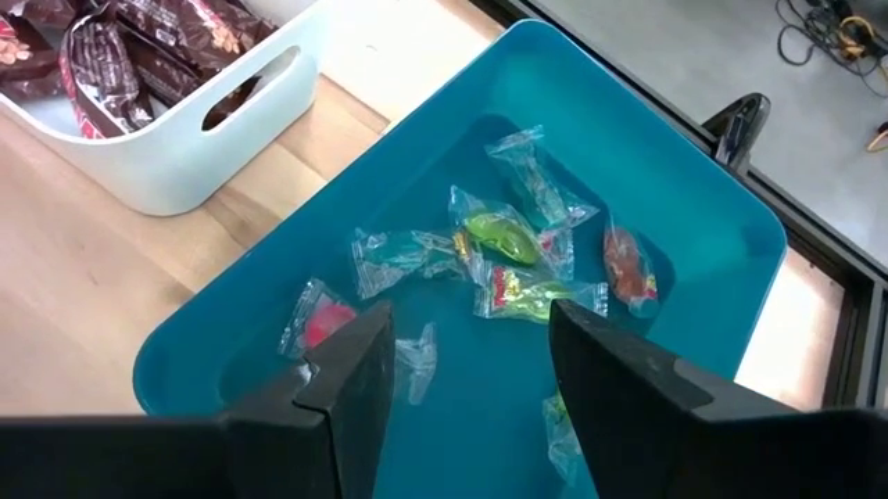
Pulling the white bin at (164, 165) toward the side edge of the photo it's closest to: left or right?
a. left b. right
a
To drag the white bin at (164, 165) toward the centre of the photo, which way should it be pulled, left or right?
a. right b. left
a
